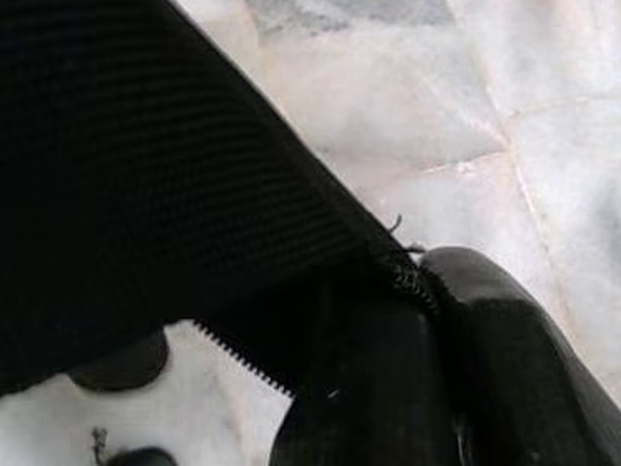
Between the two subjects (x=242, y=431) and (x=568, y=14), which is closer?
(x=242, y=431)

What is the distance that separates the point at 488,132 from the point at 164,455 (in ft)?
1.633

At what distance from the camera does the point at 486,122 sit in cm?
78.8

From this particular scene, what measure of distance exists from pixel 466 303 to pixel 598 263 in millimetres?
746

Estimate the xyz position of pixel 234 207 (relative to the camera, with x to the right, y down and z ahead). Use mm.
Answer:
(-8, -2, 68)

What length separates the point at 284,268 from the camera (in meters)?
0.070

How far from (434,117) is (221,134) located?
0.742 meters

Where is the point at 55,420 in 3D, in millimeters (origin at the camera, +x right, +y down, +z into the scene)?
(-247, 182, 655)

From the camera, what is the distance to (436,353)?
0.068 metres

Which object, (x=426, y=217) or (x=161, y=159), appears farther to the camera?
(x=426, y=217)

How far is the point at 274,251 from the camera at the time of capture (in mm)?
70

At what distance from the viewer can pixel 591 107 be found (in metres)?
0.808

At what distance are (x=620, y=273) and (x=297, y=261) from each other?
765 millimetres

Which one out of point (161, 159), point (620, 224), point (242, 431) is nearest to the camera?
point (161, 159)

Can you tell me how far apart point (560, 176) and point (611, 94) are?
0.440 ft

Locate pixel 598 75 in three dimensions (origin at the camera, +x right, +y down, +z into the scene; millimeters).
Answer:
(352, -191, 822)

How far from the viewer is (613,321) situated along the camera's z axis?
0.735m

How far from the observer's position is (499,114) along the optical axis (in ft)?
2.601

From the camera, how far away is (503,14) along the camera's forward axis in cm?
83.5

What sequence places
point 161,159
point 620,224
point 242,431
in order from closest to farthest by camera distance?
point 161,159 < point 242,431 < point 620,224

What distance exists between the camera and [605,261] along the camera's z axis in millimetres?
753

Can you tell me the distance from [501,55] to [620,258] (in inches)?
10.84
